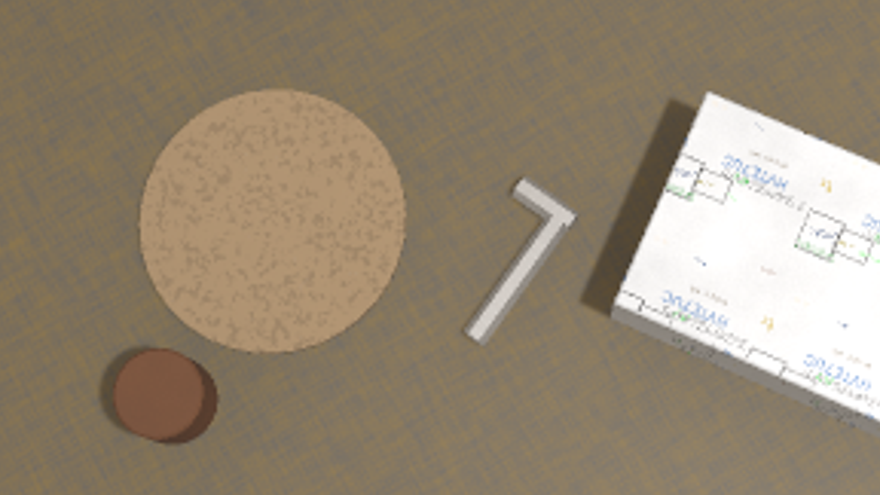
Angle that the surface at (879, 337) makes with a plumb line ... 90 deg
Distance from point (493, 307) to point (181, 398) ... 12 centimetres
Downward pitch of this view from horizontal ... 80 deg
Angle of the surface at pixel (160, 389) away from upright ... 90 deg
